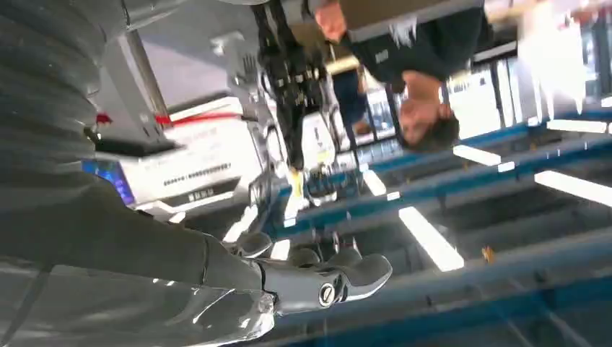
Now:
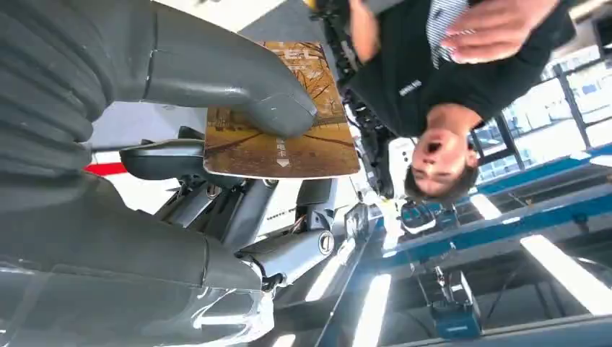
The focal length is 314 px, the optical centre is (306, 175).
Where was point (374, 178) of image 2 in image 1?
[287, 151]
